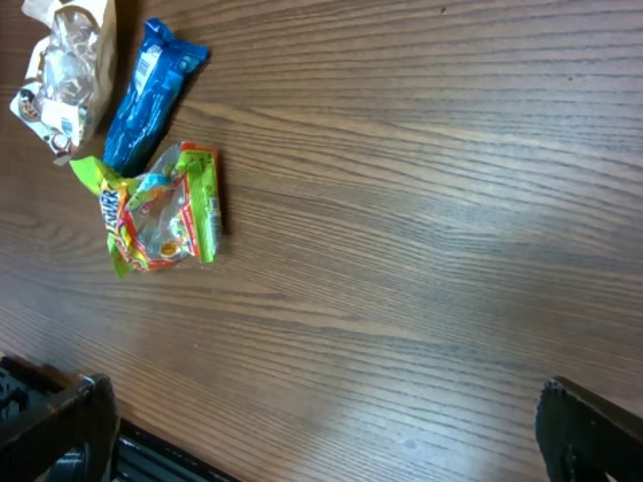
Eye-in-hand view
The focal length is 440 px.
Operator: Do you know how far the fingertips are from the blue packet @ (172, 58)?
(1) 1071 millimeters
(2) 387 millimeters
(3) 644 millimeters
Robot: 2
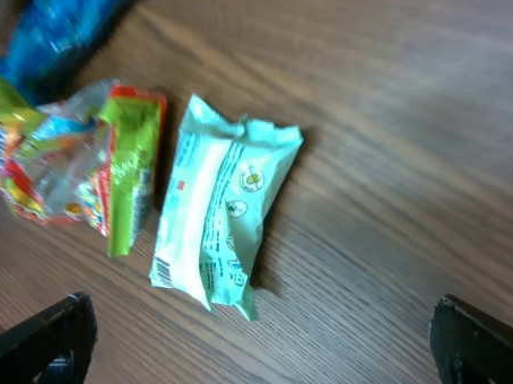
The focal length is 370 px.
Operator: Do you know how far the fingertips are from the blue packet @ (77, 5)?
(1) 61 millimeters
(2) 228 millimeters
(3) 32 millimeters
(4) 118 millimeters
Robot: 2
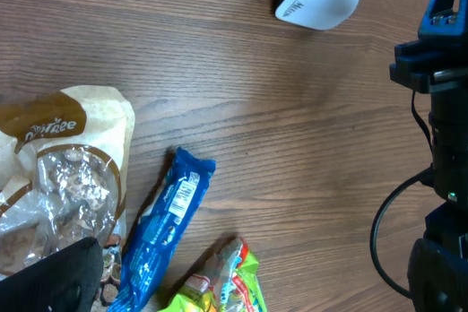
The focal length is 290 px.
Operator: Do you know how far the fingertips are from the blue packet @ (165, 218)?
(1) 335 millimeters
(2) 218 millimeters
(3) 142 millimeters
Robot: 2
